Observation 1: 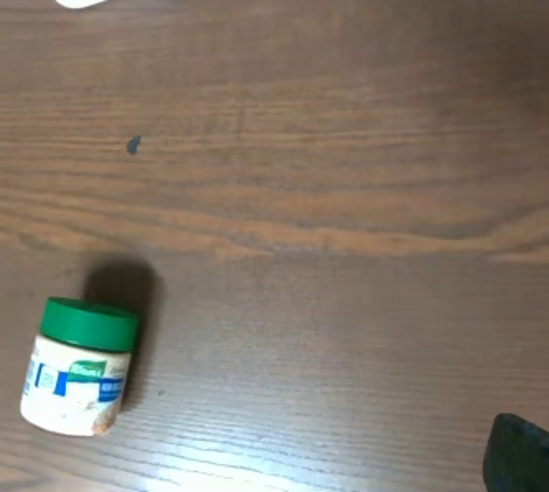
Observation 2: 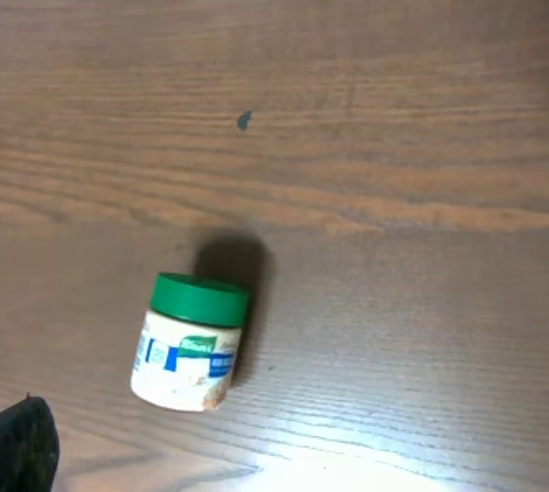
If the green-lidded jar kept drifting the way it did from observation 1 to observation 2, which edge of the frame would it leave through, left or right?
right

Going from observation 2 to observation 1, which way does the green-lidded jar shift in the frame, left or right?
left

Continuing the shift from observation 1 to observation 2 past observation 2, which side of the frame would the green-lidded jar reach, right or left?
right

